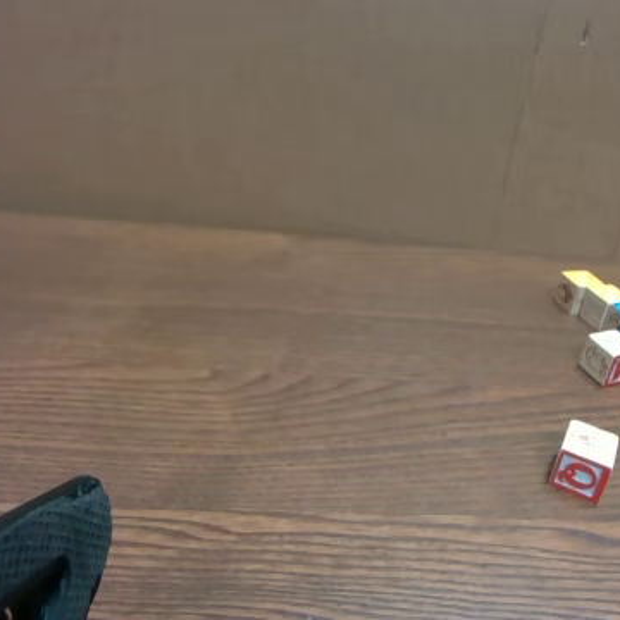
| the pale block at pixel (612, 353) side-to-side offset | 0.161 m right |
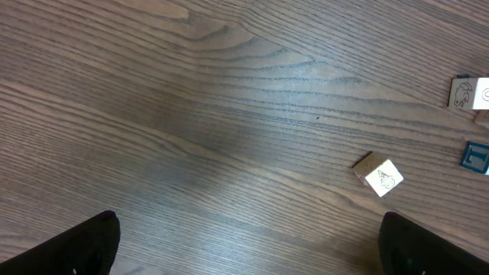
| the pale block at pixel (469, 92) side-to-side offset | 0.222 m right |
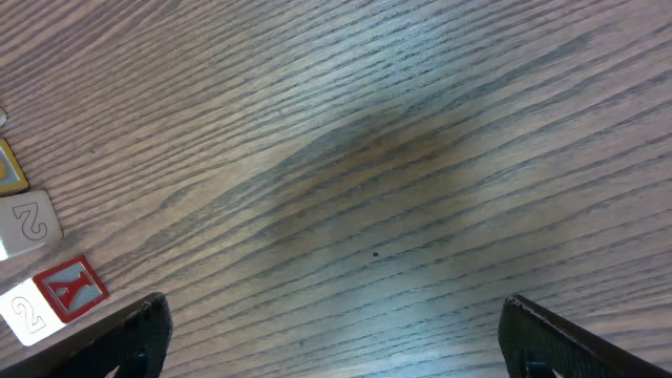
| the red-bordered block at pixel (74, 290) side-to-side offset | 0.140 m left |
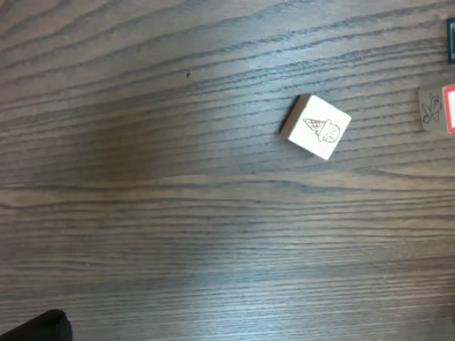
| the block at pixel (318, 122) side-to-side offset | 0.035 m right |
